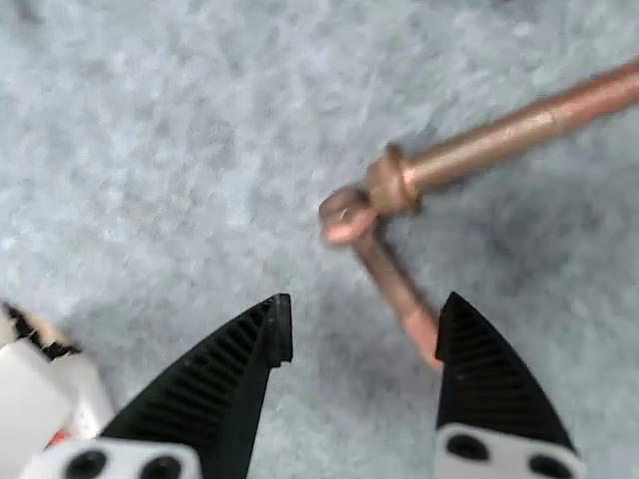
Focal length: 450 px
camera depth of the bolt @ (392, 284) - 14.9 cm
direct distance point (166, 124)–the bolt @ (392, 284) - 8.9 cm
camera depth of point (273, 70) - 12.4 cm
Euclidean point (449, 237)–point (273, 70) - 7.2 cm
